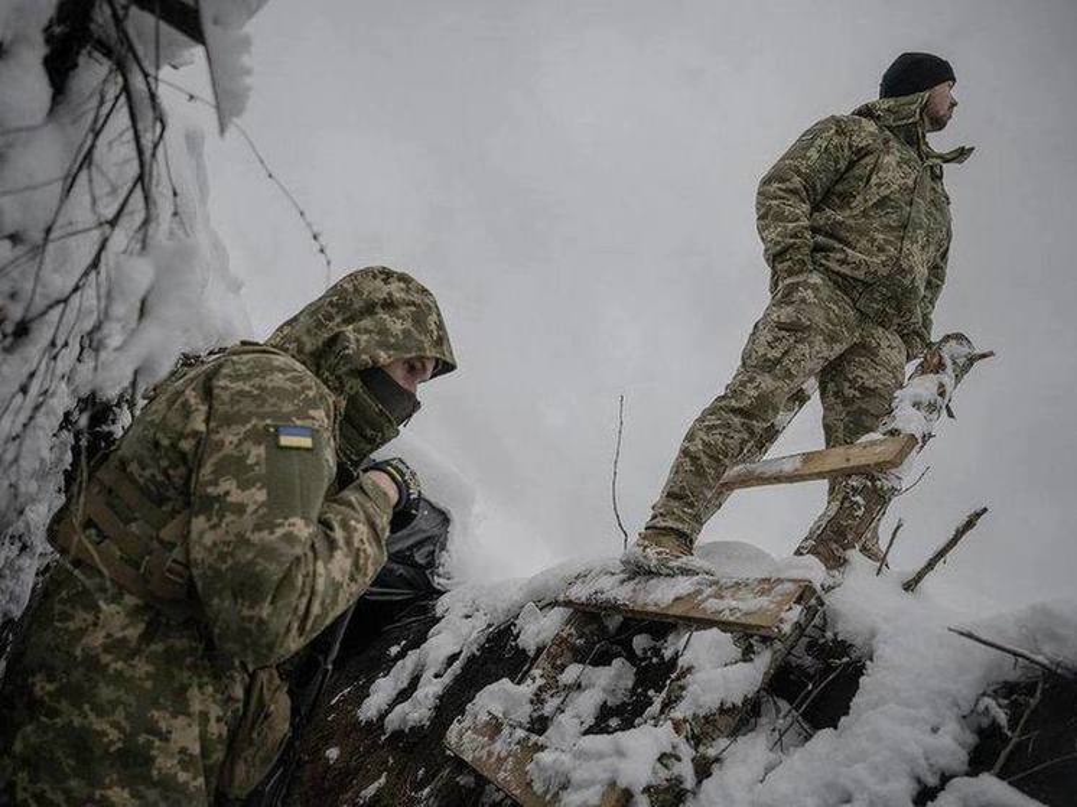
* **pixel (871, 367) depth estimate (metres):** 2.05
* **straight-line distance the camouflage trousers at (771, 377) to the camouflage sleeve at (276, 514) (metres):** 1.28
* **closer to viewer the camouflage sleeve at (276, 514) vs the camouflage trousers at (771, 377):** camouflage sleeve
* **estimated depth of pixel (137, 462) (metres):** 1.14
